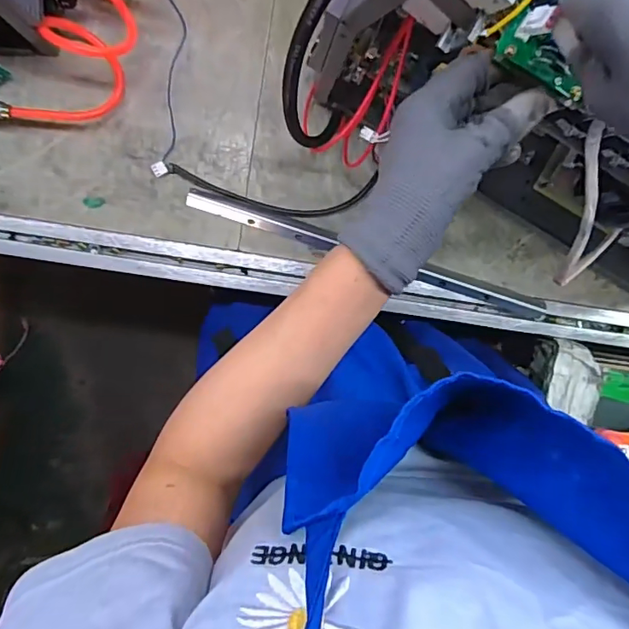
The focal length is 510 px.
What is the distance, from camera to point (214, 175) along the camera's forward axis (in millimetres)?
528

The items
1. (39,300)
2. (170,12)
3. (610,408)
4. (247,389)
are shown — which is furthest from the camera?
(39,300)

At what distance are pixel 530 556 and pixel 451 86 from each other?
255 millimetres

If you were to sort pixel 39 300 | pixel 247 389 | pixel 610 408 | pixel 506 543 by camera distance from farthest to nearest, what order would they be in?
pixel 39 300 > pixel 610 408 > pixel 247 389 > pixel 506 543

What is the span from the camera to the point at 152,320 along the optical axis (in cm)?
128.7

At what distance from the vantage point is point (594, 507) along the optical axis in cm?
21.6

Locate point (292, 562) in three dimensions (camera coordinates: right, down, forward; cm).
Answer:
(-1.0, 10.6, 21.9)

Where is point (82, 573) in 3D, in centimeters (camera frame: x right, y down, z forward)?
(-11.6, 12.8, 24.9)

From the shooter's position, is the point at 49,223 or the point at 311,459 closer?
the point at 311,459

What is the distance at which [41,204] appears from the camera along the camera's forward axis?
511 mm

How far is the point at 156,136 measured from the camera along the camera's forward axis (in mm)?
514

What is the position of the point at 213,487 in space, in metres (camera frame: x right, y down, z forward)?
(-0.063, 0.107, 0.313)

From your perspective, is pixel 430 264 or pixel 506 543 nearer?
pixel 506 543

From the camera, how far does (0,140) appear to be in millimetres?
500

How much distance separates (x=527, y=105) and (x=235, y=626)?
29.7 cm

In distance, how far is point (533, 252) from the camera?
579 millimetres

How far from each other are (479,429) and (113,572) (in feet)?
0.670

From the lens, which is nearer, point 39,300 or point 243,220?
point 243,220

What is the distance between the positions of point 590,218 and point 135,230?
16.52 inches

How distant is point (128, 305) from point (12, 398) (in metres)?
0.357

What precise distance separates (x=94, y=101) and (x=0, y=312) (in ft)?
2.772

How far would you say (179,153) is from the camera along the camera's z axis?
51.9 cm

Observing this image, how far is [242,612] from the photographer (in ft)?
0.653
